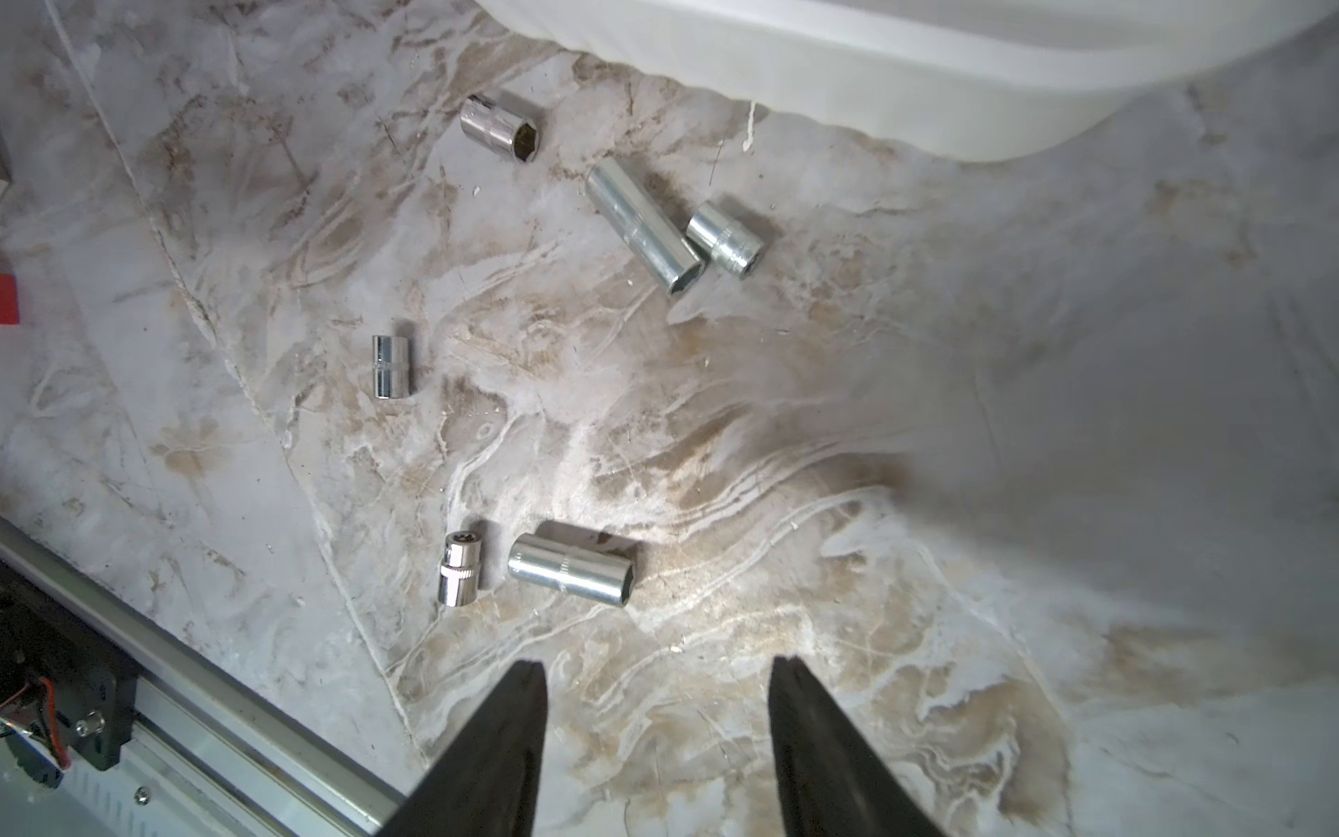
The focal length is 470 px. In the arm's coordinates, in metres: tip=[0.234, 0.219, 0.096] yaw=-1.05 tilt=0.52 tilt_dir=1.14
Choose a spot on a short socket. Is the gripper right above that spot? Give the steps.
Short socket: at (457, 585)
Spot straight below the gripper: (732, 553)
Offset right in the picture ≈ -0.110 m
Offset up in the picture ≈ -0.020 m
Picture right, in the arm's axes = (cos(yaw), sin(yaw)) = (cos(-1.05), sin(-1.05)) = (0.498, -0.867)
Picture up, in the arm's axes = (-sin(yaw), cos(yaw)) = (0.867, 0.498)
Move = offset right * picture right + offset up * picture up = -0.110 * (0.498, -0.867) + (-0.020) * (0.867, 0.498) = (-0.072, 0.085) m
Goal = tip + move = (0.234, 0.219) + (-0.072, 0.085) = (0.162, 0.304) m
Distance to move = sqrt((-0.072)^2 + 0.085^2) = 0.111 m
Lined up (within 0.02 m)? 0.111 >= 0.02, so no
